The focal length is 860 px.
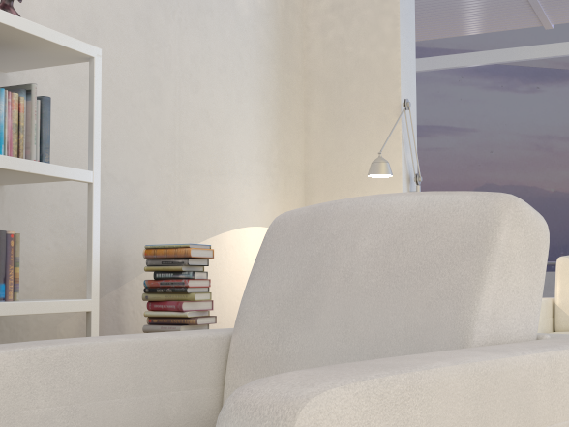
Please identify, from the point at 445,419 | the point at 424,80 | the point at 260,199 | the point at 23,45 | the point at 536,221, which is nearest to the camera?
the point at 445,419

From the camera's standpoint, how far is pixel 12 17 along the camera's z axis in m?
2.84

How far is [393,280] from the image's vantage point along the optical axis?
5.12ft

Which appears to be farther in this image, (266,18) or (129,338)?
(266,18)

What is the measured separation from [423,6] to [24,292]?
6295 mm

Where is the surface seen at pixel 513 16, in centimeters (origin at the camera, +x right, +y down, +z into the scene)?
(245, -210, 906)

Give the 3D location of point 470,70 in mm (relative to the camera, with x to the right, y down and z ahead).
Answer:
(2829, -2175, 12907)

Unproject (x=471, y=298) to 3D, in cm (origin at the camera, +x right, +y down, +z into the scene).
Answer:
(32, 14, 144)

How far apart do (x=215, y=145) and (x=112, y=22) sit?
1035 millimetres

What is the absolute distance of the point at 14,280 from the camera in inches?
114

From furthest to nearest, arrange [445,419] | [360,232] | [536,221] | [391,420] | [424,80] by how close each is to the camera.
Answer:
[424,80], [360,232], [536,221], [445,419], [391,420]

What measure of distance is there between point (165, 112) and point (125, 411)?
115 inches

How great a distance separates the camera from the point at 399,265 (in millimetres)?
1569

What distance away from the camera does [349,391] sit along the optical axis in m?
0.96

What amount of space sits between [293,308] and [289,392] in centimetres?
77

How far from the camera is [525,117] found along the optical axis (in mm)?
13070

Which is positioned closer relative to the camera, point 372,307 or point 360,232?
point 372,307

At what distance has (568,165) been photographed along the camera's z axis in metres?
13.2

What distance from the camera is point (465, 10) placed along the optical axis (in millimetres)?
8862

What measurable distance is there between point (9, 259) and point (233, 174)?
229cm

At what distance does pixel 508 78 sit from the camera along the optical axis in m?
13.1

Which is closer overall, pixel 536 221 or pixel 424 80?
pixel 536 221

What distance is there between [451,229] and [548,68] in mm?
12530
